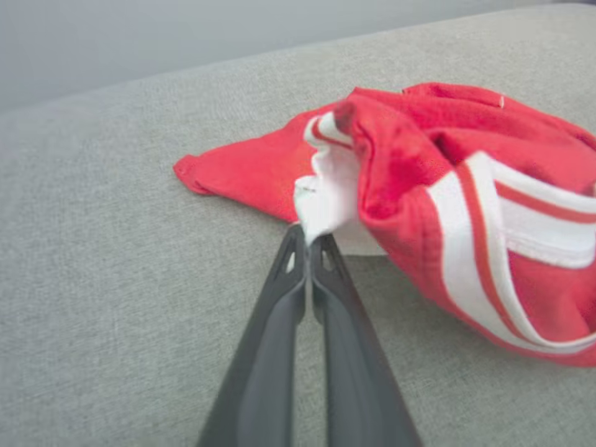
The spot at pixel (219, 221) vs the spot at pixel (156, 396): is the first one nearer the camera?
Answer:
nope
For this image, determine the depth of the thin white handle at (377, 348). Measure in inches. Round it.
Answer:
thin white handle not found
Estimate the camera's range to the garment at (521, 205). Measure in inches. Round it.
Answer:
3
